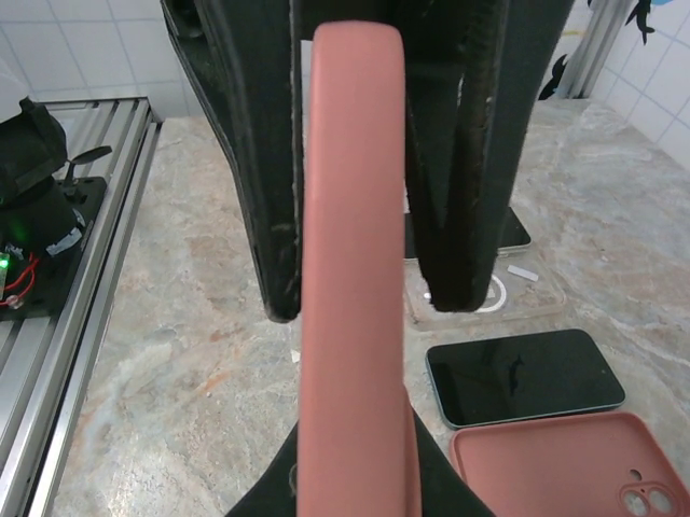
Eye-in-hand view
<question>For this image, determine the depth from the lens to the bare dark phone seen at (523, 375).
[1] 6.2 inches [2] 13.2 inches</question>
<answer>[2] 13.2 inches</answer>
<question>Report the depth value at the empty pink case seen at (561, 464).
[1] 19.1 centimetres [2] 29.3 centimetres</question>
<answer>[2] 29.3 centimetres</answer>
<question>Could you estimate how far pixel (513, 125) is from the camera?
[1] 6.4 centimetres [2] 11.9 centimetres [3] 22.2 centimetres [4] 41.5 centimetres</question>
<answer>[1] 6.4 centimetres</answer>
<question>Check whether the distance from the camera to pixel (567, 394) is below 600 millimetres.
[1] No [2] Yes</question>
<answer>[2] Yes</answer>
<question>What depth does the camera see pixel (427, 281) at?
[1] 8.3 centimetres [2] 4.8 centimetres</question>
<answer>[1] 8.3 centimetres</answer>
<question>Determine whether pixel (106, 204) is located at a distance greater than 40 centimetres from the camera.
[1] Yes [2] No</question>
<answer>[1] Yes</answer>
